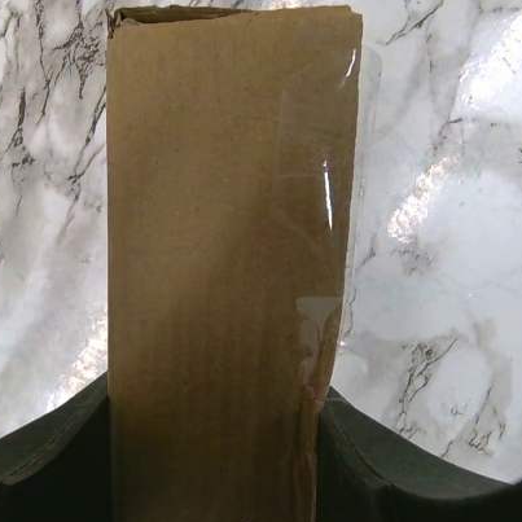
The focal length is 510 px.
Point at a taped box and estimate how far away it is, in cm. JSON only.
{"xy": [232, 105], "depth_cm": 10.2}
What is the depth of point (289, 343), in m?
0.109
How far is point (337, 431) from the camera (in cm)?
9.4
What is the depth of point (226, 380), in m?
0.112
